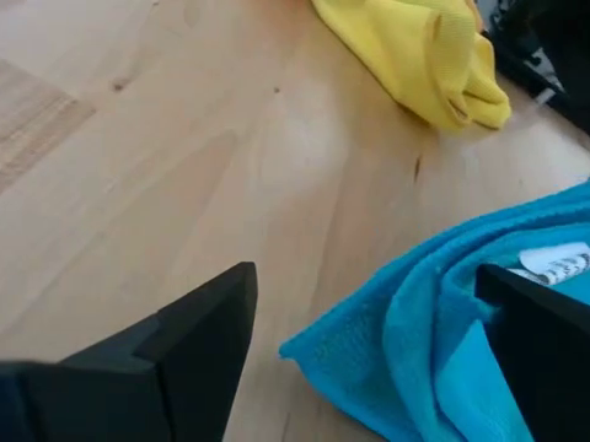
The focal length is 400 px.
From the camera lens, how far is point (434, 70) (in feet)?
0.760

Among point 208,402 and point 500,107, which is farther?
point 500,107

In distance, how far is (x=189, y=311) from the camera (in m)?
0.083

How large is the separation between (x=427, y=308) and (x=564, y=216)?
0.047m

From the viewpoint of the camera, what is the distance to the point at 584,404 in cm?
6.1

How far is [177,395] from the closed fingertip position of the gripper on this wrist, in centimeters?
5.4

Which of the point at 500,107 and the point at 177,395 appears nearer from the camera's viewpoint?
the point at 177,395

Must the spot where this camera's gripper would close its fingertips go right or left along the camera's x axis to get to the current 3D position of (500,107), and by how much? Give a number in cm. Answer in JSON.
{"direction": "right", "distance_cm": 13.0}

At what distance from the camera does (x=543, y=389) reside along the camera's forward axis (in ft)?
0.238

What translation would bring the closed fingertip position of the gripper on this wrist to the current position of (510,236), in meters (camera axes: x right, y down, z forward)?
(0.042, -0.014, -0.003)

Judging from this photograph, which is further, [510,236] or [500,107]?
[500,107]

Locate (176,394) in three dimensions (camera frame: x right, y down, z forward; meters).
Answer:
(-0.021, 0.031, 0.073)

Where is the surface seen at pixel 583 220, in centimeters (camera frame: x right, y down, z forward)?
(8.2, 0.0, 10.7)

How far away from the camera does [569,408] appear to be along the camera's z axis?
0.065 metres

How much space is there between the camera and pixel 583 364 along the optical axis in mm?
61

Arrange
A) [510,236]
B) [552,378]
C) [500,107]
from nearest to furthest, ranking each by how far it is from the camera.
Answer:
[552,378] → [510,236] → [500,107]

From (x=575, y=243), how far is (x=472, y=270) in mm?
31

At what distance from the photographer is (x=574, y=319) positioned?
0.066 meters

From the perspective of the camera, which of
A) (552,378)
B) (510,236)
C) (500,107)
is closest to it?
(552,378)

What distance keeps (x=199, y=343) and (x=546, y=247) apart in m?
0.093

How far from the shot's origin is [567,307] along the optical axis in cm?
7.2

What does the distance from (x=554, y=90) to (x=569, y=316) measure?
1.247ft

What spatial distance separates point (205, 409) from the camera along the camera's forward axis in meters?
0.082

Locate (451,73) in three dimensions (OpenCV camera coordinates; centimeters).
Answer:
(9.4, -8.9, 23.1)

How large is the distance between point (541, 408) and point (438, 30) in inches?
8.40

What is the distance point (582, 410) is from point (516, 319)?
0.070 ft
